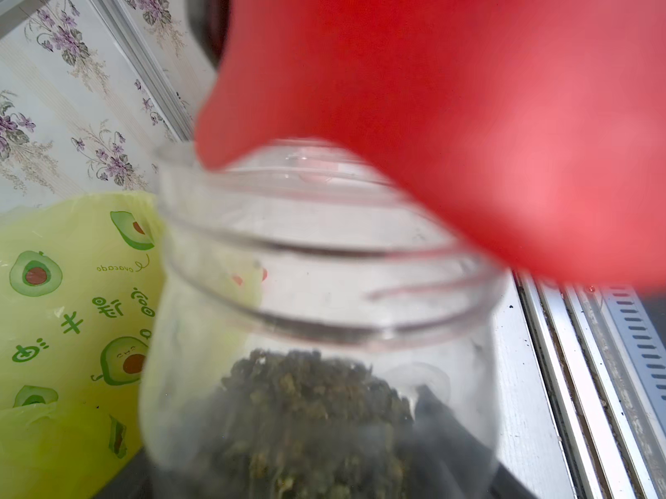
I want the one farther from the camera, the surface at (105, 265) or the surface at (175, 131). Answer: The surface at (175, 131)
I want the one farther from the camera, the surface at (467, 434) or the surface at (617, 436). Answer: The surface at (617, 436)
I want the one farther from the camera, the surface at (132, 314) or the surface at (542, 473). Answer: The surface at (542, 473)
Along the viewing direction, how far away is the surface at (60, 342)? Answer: ~25.9 cm
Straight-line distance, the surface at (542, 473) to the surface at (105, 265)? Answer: ~51.1 cm
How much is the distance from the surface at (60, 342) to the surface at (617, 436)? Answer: ~61.1 cm
